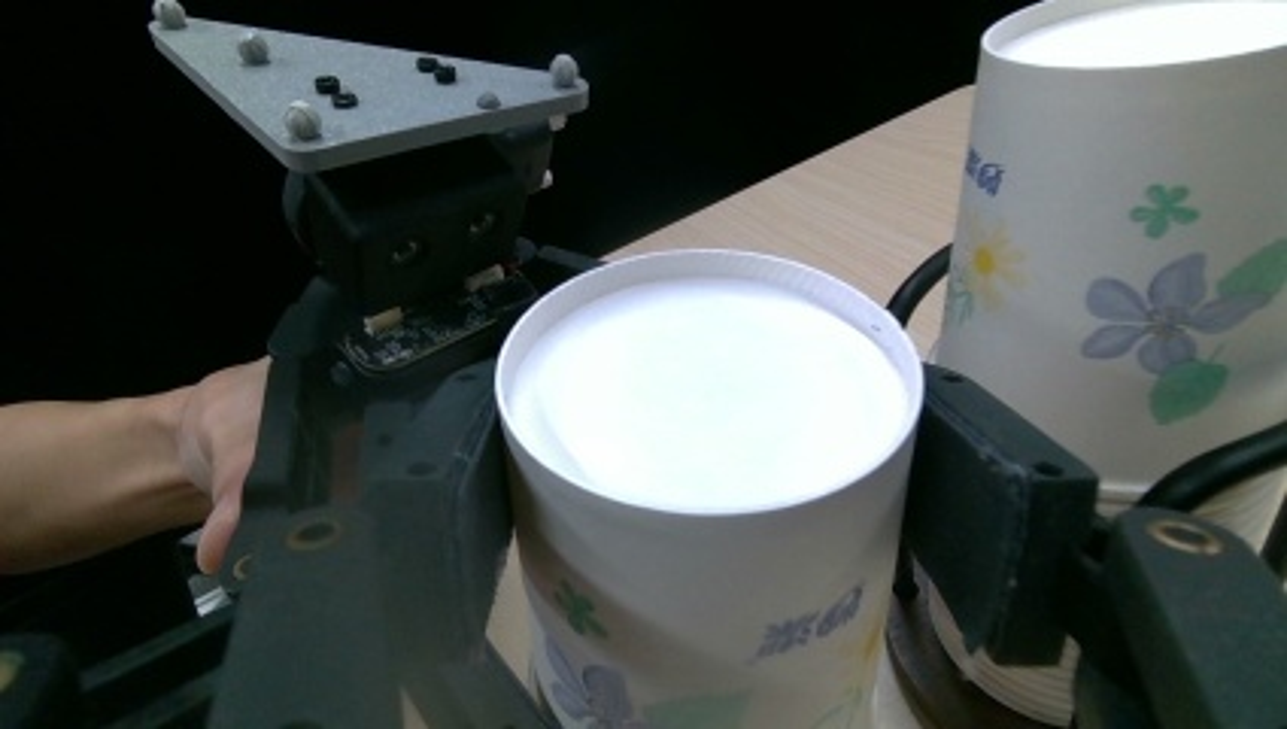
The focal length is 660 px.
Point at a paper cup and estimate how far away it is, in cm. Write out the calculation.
Location: (708, 375)
Edge pixels: (514, 489), (903, 489)
Size in pixels = 903 - 514 = 389 px
Real size ~ 4.3 cm
Distance = focal length * real size / size in pixels = 660 * 4.3 / 389 = 7.3 cm
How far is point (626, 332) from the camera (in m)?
0.08
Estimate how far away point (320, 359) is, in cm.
14.9
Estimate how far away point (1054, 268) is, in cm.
11.6
